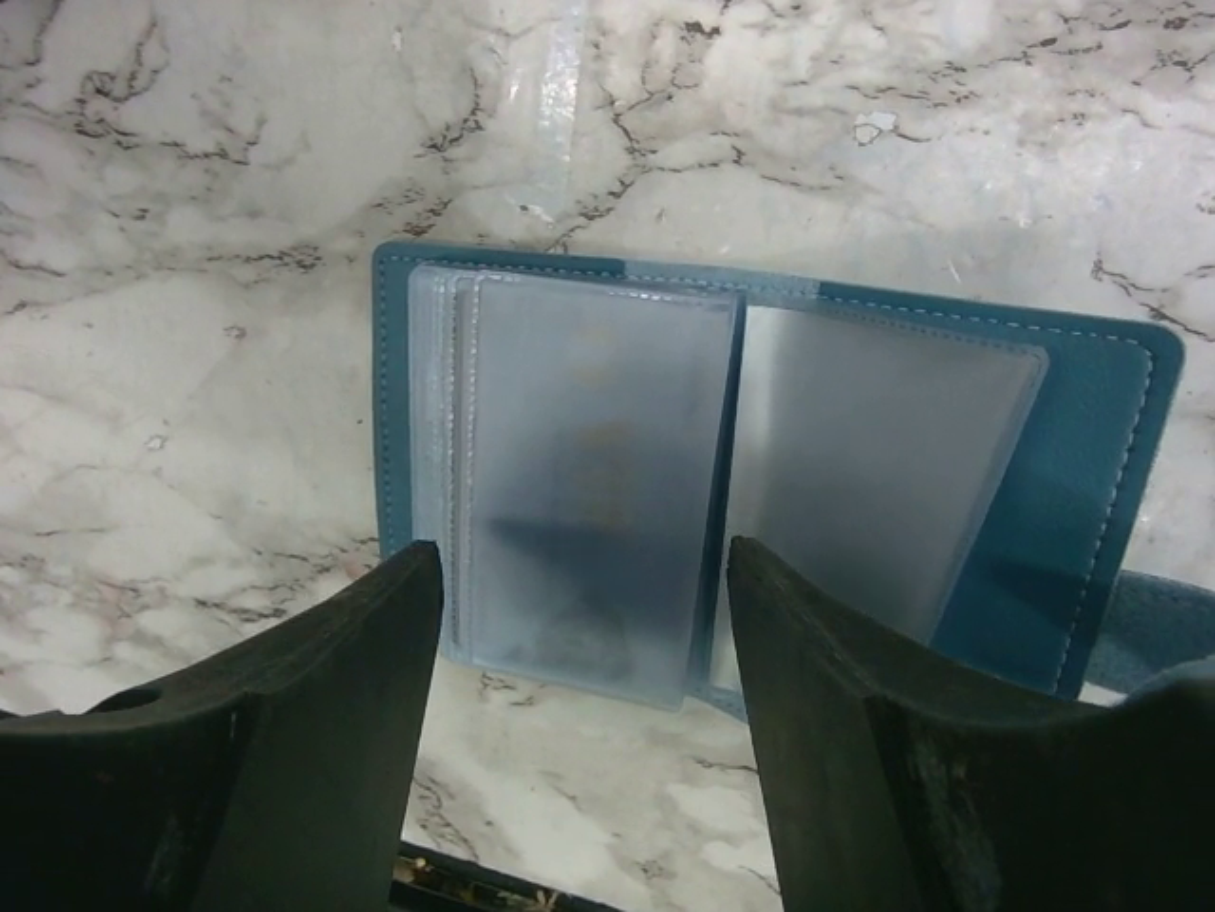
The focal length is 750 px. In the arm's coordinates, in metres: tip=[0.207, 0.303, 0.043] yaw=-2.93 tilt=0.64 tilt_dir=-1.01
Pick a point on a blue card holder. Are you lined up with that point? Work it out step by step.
Blue card holder: at (1103, 437)
Spot straight below the gripper: (599, 534)
Gap right in the image ≈ 0.099 m
Gap up in the image ≈ 0.023 m
Image right, in the arm's axes = (cos(yaw), sin(yaw)) = (cos(-2.93), sin(-2.93)) = (-0.978, -0.210)
Image up, in the arm's axes = (-sin(yaw), cos(yaw)) = (0.210, -0.978)
Move = gap right · image right + gap up · image up = 0.099 · (-0.978, -0.210) + 0.023 · (0.210, -0.978) = (-0.092, -0.043) m
Goal = tip + move = (0.207, 0.303) + (-0.092, -0.043) = (0.115, 0.260) m
Distance to move = √((-0.092)² + (-0.043)²) = 0.102 m
Lined up (within 0.02 m)? 0.102 ≥ 0.02, so no
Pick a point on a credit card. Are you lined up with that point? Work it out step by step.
Credit card: at (579, 493)
Spot straight below the gripper: (599, 534)
Gap right in the image ≈ -0.004 m
Gap up in the image ≈ 0.009 m
Image right, in the arm's axes = (cos(yaw), sin(yaw)) = (cos(-2.93), sin(-2.93)) = (-0.978, -0.210)
Image up, in the arm's axes = (-sin(yaw), cos(yaw)) = (0.210, -0.978)
Move = gap right · image right + gap up · image up = -0.004 · (-0.978, -0.210) + 0.009 · (0.210, -0.978) = (0.006, -0.008) m
Goal = tip + move = (0.207, 0.303) + (0.006, -0.008) = (0.213, 0.295) m
Distance to move = √(0.006² + (-0.008)²) = 0.010 m
Lined up (within 0.02 m)? 0.010 < 0.02, so yes
